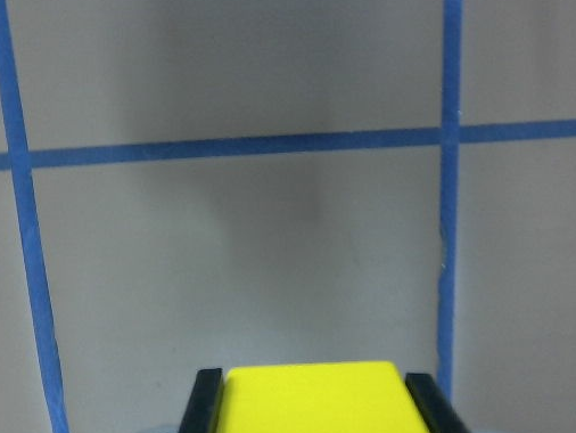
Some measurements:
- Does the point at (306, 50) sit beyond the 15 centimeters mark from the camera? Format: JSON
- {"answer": true}
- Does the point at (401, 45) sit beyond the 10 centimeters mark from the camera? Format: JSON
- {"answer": true}
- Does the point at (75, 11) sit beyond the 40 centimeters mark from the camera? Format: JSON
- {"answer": false}
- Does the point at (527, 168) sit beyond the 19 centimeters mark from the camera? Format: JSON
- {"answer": true}
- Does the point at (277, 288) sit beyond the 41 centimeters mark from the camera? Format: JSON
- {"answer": false}
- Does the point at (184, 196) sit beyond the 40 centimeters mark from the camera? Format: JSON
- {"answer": false}
